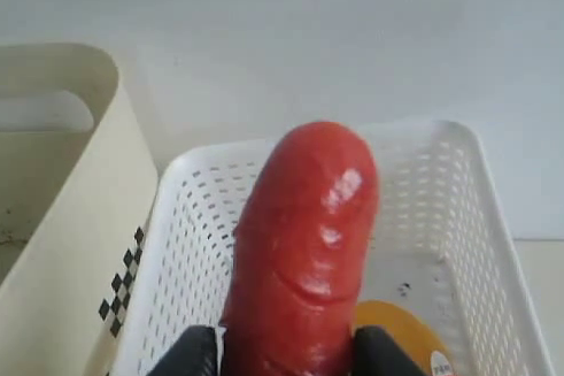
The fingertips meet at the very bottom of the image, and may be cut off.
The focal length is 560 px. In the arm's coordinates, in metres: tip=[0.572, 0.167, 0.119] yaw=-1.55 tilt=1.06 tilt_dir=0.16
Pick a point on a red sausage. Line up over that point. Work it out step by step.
Red sausage: at (301, 268)
Where the gripper would land: (289, 369)
Offset right in the picture ~ 0.008 m
Offset up in the picture ~ 0.005 m
Picture right, in the arm's axes = (cos(yaw), sin(yaw)) = (cos(-1.55), sin(-1.55)) = (0.021, -1.000)
Picture up, in the arm's axes = (-sin(yaw), cos(yaw)) = (1.000, 0.021)
Move = offset right * picture right + offset up * picture up = 0.008 * (0.021, -1.000) + 0.005 * (1.000, 0.021) = (0.005, -0.008) m
Target = tip + move = (0.572, 0.167) + (0.005, -0.008) = (0.577, 0.159) m
Distance to move = sqrt(0.005**2 + (-0.008)**2) = 0.009 m
Already lined up (within 0.02 m)? 0.009 < 0.02, so yes
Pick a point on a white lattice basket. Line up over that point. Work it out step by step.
White lattice basket: at (468, 255)
Where the gripper would land: (289, 369)
Offset right in the picture ~ 0.061 m
Offset up in the picture ~ 0.101 m
Picture right, in the arm's axes = (cos(yaw), sin(yaw)) = (cos(-1.55), sin(-1.55)) = (0.021, -1.000)
Picture up, in the arm's axes = (-sin(yaw), cos(yaw)) = (1.000, 0.021)
Move = offset right * picture right + offset up * picture up = 0.061 * (0.021, -1.000) + 0.101 * (1.000, 0.021) = (0.102, -0.059) m
Target = tip + move = (0.572, 0.167) + (0.102, -0.059) = (0.674, 0.108) m
Distance to move = sqrt(0.102**2 + (-0.059)**2) = 0.118 m
Already lined up (within 0.02 m)? 0.118 >= 0.02, so no
